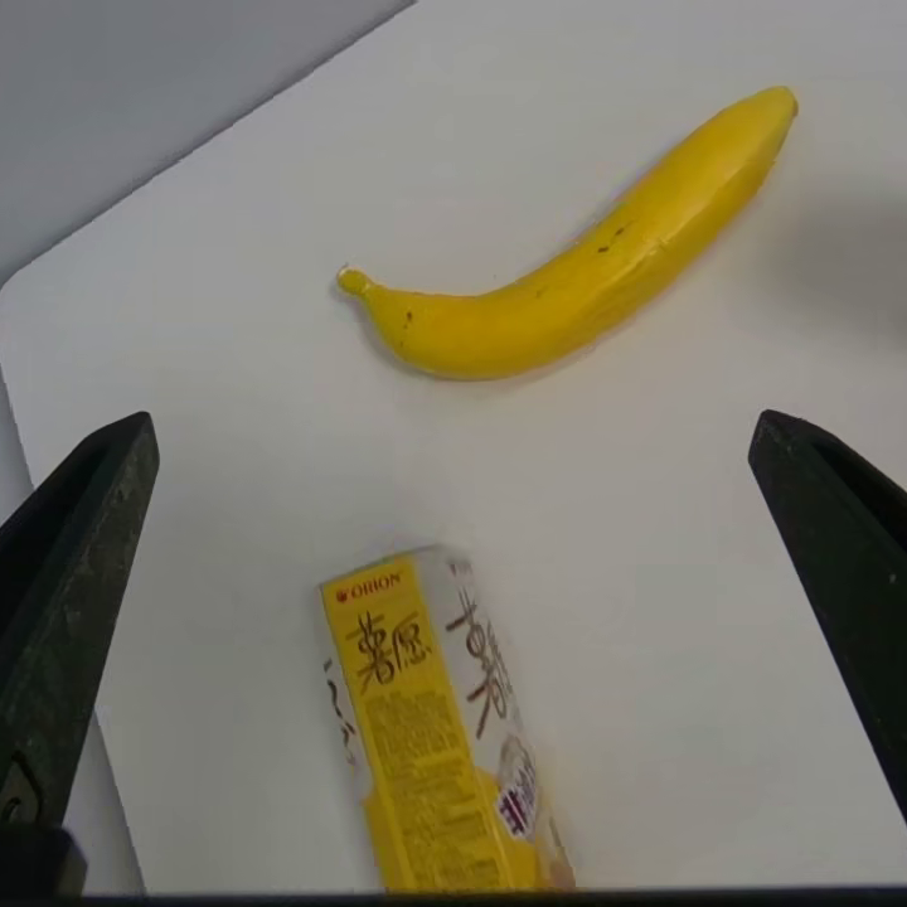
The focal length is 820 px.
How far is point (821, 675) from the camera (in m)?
0.305
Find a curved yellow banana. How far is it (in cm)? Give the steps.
Position in the image: (491, 335)
Edge pixels: (385, 342), (763, 181)
Span in the image = √((763 - 385)² + (342 - 181)²) = 411 px
Actual span ≈ 16.6 cm
Distance from the camera = focal length · actual span / span in the image = 820 · 16.6 / 411 = 33.1 cm
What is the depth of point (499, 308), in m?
0.338
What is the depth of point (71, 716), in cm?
8.9
